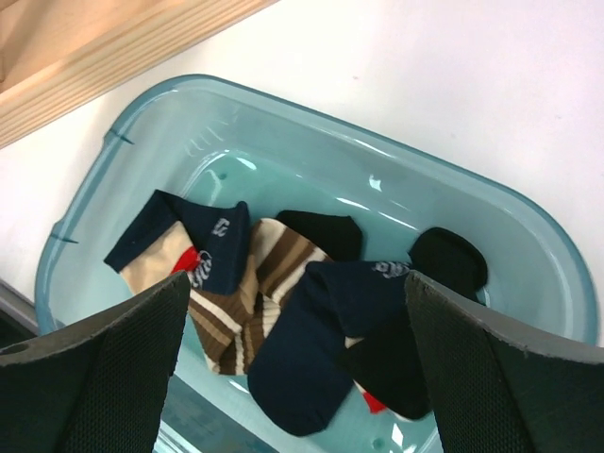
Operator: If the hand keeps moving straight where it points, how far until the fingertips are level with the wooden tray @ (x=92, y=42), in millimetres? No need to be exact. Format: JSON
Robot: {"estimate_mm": 319}
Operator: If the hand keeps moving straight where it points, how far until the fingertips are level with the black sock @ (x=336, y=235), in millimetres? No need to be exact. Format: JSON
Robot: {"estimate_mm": 109}
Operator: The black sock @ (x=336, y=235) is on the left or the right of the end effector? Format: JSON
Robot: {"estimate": "right"}
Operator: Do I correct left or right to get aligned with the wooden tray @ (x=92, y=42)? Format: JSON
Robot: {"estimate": "left"}
